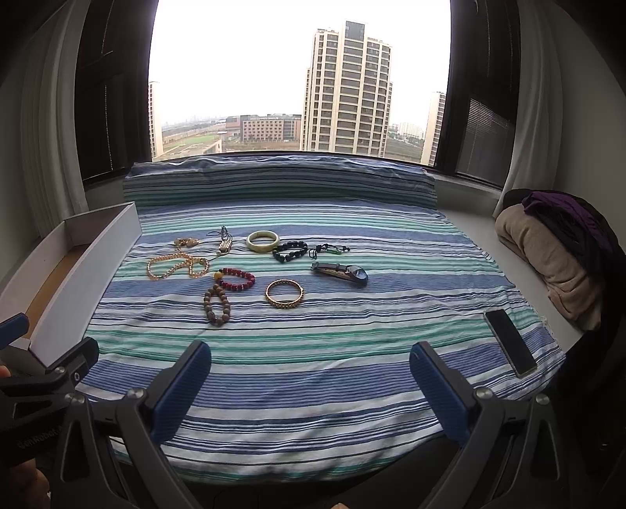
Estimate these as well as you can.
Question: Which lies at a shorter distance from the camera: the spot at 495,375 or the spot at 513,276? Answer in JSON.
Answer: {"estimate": "spot at 495,375"}

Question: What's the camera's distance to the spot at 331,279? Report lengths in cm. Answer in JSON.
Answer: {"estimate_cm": 45.0}

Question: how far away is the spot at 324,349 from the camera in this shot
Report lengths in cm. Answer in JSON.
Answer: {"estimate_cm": 32.2}

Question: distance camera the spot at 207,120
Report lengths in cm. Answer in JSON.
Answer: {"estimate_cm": 71.8}

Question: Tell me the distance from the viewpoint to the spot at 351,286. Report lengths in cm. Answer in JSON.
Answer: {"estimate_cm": 43.8}

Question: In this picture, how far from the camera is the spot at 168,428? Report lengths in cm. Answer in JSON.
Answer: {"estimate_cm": 6.4}

